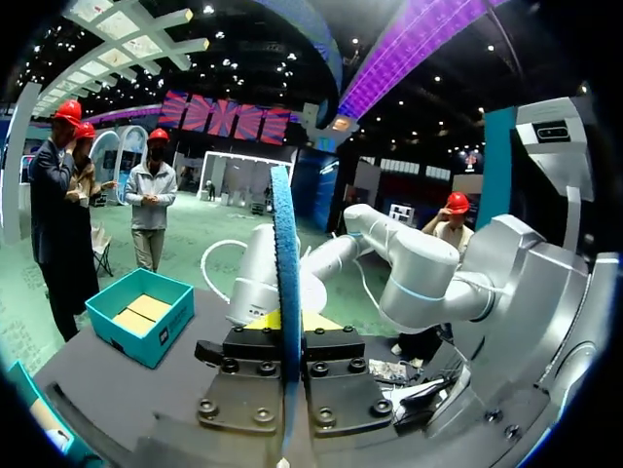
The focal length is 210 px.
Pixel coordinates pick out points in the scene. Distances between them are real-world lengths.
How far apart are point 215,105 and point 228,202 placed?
139.24 inches

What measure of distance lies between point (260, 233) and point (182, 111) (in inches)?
292.90

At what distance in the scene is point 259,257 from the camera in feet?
1.111

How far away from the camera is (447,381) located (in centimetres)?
66.7

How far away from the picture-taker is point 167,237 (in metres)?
3.477

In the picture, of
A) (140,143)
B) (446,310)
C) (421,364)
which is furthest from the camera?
(140,143)

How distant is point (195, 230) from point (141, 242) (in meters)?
2.963

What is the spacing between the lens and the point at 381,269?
429.9 centimetres

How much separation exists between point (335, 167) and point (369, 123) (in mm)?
1957

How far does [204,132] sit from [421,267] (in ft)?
24.603

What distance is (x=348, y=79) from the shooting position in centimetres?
405.7

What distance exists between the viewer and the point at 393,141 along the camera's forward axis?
570.8cm

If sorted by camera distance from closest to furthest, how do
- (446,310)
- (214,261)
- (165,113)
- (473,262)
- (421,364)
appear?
(446,310)
(473,262)
(421,364)
(214,261)
(165,113)

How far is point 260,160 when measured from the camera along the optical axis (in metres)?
6.416

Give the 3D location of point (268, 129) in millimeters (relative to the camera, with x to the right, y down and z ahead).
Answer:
(-1176, -3476, 6200)

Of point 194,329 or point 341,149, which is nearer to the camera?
point 194,329

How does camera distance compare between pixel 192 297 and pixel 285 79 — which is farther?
pixel 285 79

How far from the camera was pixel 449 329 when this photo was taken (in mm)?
924

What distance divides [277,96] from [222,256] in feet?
17.353

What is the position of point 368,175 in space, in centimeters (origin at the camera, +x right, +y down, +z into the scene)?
(200.4, -179.9, 596.3)

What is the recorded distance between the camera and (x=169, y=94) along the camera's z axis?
15.490 feet

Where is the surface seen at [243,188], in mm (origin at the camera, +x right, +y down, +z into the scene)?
(-2032, -1526, 6727)

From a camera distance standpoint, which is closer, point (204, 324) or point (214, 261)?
point (204, 324)
